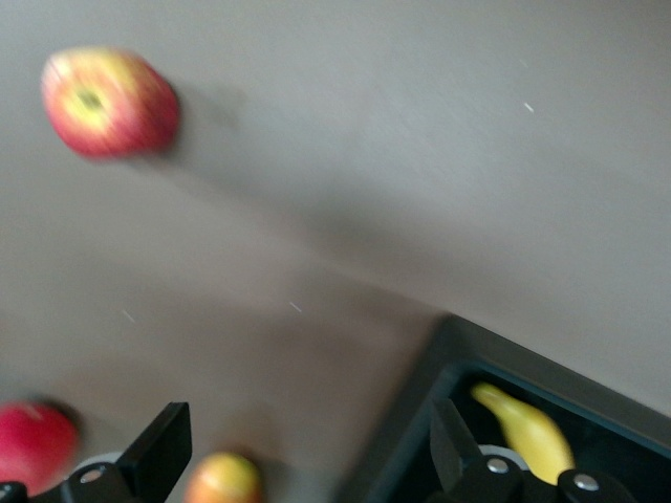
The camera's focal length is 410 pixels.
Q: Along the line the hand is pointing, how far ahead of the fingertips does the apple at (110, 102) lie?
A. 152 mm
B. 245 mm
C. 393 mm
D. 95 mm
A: D. 95 mm
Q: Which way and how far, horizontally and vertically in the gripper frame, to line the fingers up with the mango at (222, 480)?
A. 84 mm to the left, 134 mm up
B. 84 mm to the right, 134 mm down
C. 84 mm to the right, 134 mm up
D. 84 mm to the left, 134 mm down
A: D. 84 mm to the left, 134 mm down
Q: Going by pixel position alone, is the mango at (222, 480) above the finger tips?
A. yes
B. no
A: B. no
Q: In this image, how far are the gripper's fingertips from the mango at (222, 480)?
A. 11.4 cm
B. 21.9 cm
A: B. 21.9 cm
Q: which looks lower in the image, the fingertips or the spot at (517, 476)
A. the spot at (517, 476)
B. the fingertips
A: A. the spot at (517, 476)
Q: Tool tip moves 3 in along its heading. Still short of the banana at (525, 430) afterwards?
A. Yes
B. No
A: A. Yes
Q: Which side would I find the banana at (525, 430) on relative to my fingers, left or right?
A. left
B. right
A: B. right
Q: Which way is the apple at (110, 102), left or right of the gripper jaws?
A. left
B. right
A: A. left
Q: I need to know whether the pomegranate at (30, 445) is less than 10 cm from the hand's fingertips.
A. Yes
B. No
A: B. No
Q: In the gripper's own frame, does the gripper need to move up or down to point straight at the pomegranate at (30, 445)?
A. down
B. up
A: A. down
